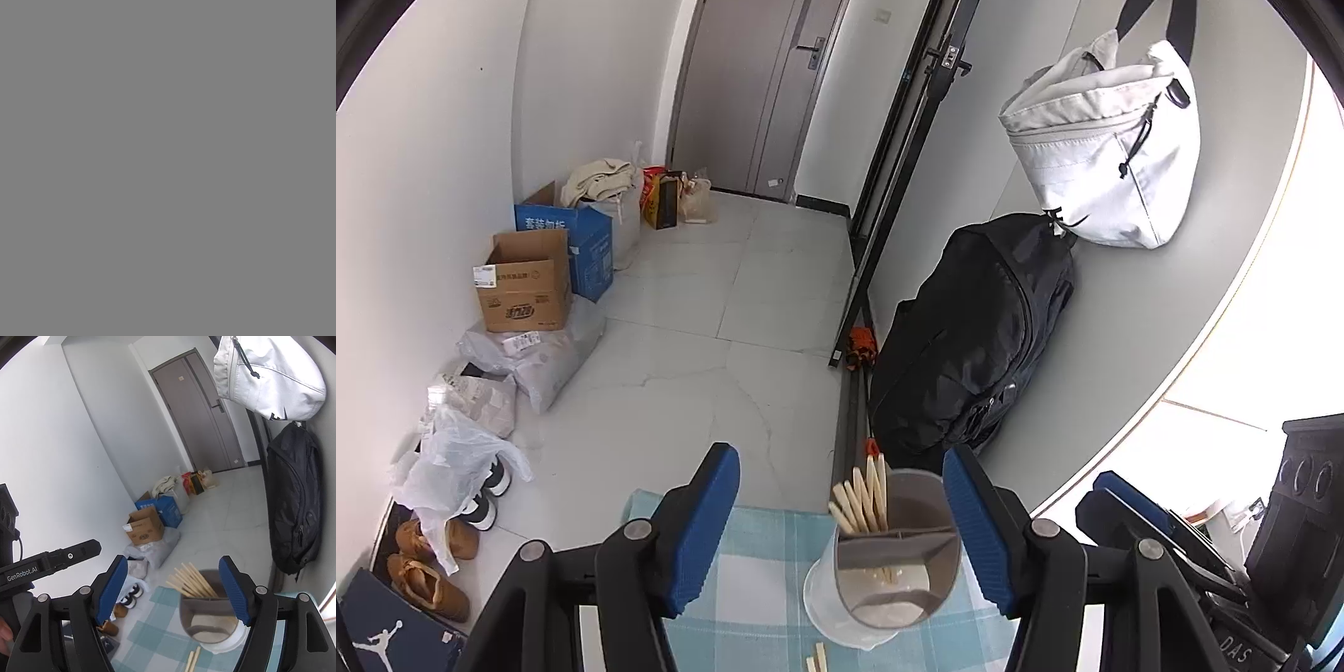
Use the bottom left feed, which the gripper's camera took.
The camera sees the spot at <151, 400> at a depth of 197 cm.
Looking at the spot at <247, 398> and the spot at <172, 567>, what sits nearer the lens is the spot at <247, 398>.
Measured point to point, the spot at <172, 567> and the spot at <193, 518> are 60 cm apart.
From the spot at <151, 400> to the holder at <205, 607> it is 244 cm.
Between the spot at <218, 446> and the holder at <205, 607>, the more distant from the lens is the spot at <218, 446>.
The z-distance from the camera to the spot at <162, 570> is 109 cm.
